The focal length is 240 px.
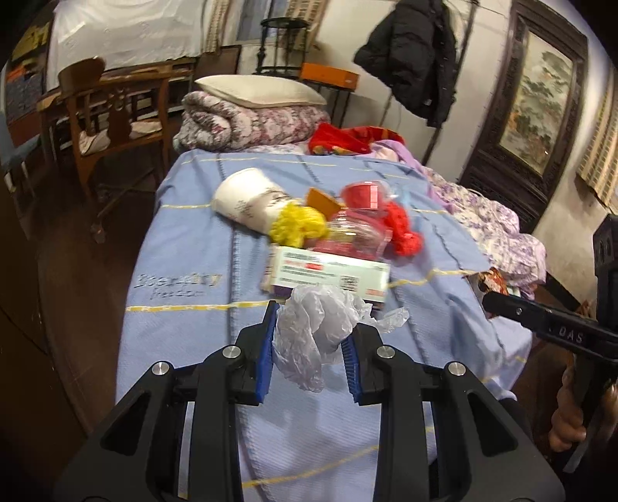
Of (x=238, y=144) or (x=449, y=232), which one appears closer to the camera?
(x=449, y=232)

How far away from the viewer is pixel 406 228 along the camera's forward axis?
0.849 feet

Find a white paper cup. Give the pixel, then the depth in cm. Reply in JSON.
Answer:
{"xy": [247, 199], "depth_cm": 25.4}

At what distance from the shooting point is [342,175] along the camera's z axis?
43.8 cm

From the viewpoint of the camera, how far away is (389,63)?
682 mm

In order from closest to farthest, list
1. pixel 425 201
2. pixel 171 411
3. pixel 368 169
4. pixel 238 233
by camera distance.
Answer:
pixel 171 411
pixel 238 233
pixel 425 201
pixel 368 169

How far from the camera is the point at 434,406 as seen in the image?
60 millimetres

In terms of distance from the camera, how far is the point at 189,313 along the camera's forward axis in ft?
0.58

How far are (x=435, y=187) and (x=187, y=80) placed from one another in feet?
10.08

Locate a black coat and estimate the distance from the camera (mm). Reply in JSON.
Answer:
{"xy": [417, 58], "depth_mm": 626}

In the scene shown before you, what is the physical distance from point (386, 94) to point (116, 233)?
5.934 ft

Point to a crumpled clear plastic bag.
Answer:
(313, 332)

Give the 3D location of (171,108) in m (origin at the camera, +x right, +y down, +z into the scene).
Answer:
(-1.732, -1.736, 2.231)

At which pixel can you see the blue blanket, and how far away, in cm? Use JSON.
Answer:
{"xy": [185, 309], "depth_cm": 17.8}

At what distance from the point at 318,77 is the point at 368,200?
1461mm

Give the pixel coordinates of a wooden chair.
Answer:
(104, 116)

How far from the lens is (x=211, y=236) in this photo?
9.88 inches

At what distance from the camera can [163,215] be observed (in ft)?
0.85

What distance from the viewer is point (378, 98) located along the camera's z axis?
138.4 centimetres

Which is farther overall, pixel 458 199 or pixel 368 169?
pixel 458 199

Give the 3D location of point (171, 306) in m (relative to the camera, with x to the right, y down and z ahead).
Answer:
(-0.120, 0.051, 0.177)

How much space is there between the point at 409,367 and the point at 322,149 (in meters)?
1.01
